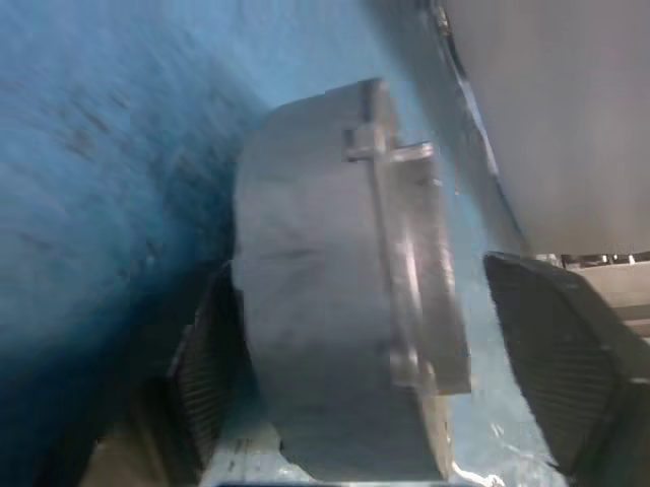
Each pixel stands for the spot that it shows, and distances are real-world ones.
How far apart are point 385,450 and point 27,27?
9.9 centimetres

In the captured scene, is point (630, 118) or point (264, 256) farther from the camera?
point (630, 118)

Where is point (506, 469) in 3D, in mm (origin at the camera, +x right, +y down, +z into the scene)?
(117, 146, 258)

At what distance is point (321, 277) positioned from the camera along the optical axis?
6.6 cm

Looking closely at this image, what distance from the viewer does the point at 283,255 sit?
2.69 inches

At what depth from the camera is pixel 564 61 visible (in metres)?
0.447

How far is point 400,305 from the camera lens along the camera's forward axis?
0.063 metres

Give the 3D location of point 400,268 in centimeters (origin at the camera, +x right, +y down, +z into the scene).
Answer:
(1.2, 0.4, 6.6)

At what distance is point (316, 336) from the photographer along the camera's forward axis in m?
0.066

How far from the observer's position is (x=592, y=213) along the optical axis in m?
0.649

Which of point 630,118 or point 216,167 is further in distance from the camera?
point 630,118

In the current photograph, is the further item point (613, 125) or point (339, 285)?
point (613, 125)

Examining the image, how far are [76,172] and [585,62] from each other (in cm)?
53.5

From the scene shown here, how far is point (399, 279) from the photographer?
65mm

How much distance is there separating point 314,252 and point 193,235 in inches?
1.56

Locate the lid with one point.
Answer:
[418, 265]

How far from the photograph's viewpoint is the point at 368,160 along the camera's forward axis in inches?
2.70

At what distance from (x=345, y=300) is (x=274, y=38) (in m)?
0.115

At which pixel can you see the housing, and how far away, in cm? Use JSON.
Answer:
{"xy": [315, 303], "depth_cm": 6.6}
